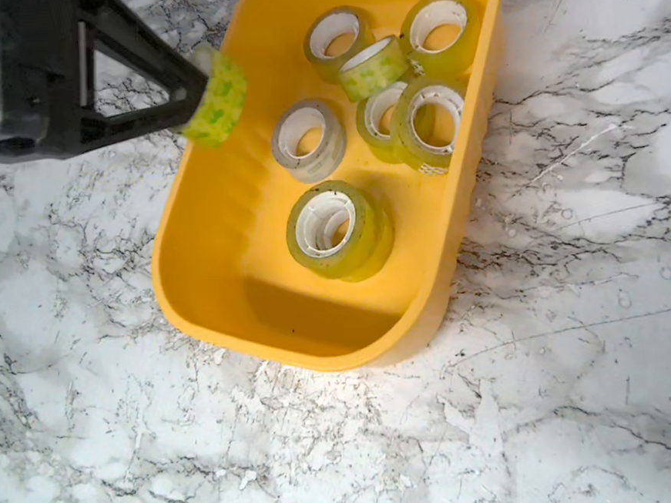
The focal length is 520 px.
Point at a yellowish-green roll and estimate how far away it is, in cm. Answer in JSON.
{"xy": [380, 63], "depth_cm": 30.5}
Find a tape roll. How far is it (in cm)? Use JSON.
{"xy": [313, 165], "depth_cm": 32.4}
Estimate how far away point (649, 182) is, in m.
0.263
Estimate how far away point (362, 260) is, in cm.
28.6
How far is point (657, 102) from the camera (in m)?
0.273
